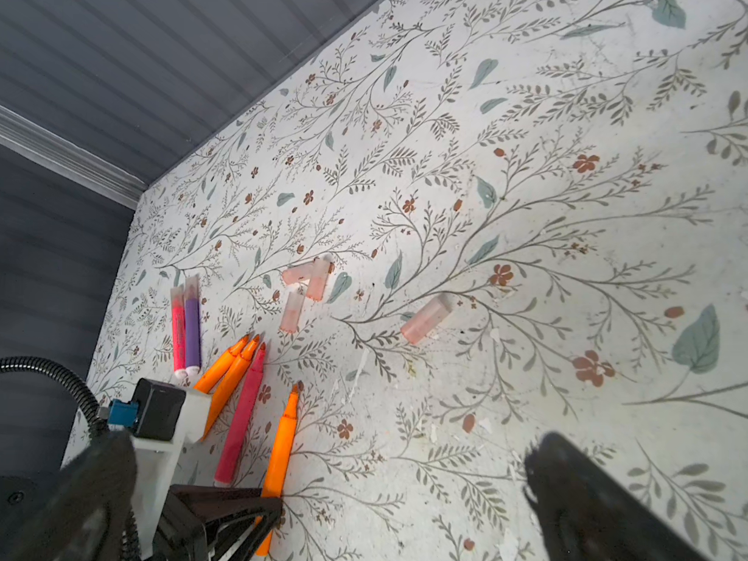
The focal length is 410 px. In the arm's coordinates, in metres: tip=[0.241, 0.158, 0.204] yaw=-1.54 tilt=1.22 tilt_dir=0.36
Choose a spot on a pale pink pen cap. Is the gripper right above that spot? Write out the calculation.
Pale pink pen cap: at (437, 308)
Going straight down, the gripper lands at: (572, 500)
Gap right in the picture ≈ -0.052 m
Gap up in the picture ≈ 0.114 m
Picture right, in the arm's axes = (cos(yaw), sin(yaw)) = (cos(-1.54), sin(-1.54)) = (0.031, -1.000)
Picture up, in the arm's axes = (-sin(yaw), cos(yaw)) = (1.000, 0.031)
Move = gap right × picture right + gap up × picture up = -0.052 × (0.031, -1.000) + 0.114 × (1.000, 0.031) = (0.112, 0.056) m
Target = tip + move = (0.241, 0.158) + (0.112, 0.056) = (0.353, 0.214) m
Length of the move = √(0.112² + 0.056²) = 0.125 m
Lined up (within 0.02 m)? 0.125 ≥ 0.02, so no
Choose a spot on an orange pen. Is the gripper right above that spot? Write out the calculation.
Orange pen: at (283, 445)
Going straight down, the gripper lands at: (572, 500)
Gap right in the picture ≈ -0.211 m
Gap up in the picture ≈ 0.047 m
Picture right, in the arm's axes = (cos(yaw), sin(yaw)) = (cos(-1.54), sin(-1.54)) = (0.031, -1.000)
Picture up, in the arm's axes = (-sin(yaw), cos(yaw)) = (1.000, 0.031)
Move = gap right × picture right + gap up × picture up = -0.211 × (0.031, -1.000) + 0.047 × (1.000, 0.031) = (0.040, 0.212) m
Target = tip + move = (0.241, 0.158) + (0.040, 0.212) = (0.281, 0.370) m
Length of the move = √(0.040² + 0.212²) = 0.216 m
Lined up (within 0.02 m)? 0.216 ≥ 0.02, so no
